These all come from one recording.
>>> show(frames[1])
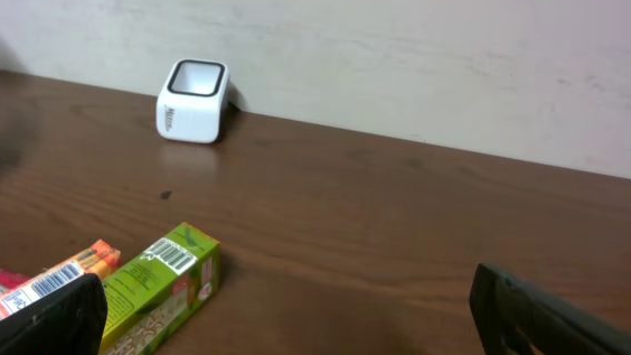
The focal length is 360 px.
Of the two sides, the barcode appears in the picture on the left.
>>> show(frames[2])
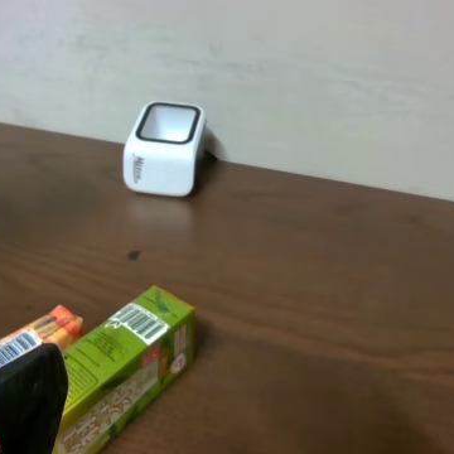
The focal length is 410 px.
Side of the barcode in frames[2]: left.
